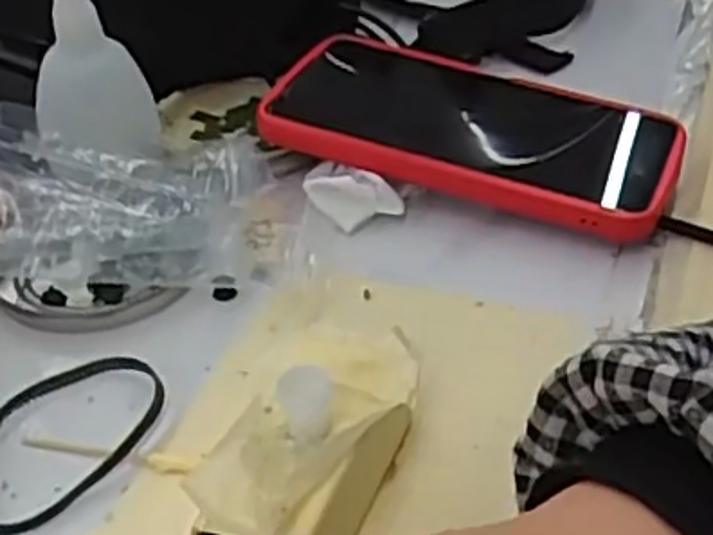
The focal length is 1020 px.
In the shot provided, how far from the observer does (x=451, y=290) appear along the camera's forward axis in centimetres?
36.8

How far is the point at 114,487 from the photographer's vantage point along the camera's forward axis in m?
0.312

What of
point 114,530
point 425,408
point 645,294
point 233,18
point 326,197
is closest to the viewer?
point 114,530

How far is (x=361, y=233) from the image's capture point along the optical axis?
0.401 metres

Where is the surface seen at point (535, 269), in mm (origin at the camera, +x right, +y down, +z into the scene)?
(68, 1, 380)

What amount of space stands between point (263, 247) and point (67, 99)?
98 millimetres

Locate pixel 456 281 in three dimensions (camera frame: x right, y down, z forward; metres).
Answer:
(0.038, 0.005, 0.375)

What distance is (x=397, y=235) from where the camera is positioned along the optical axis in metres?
0.400

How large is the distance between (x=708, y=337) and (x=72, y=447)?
0.196 m

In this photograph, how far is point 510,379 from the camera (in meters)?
0.341

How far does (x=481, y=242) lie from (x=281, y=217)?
7.8 centimetres

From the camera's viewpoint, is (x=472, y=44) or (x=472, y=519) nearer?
(x=472, y=519)

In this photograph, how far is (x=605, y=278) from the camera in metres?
0.376

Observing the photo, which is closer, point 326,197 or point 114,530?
point 114,530

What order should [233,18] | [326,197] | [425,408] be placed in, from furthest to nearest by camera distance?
[233,18], [326,197], [425,408]

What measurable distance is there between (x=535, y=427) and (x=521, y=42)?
1.006ft

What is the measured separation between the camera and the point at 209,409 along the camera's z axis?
33.5cm

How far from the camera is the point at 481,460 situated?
311 mm

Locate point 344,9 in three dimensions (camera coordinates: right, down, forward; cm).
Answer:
(-0.4, -12.5, 50.2)

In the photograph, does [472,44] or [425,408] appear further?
[472,44]

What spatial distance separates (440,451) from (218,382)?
0.080 m

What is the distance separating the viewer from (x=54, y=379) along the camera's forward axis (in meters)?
0.345

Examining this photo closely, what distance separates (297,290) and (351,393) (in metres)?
0.087
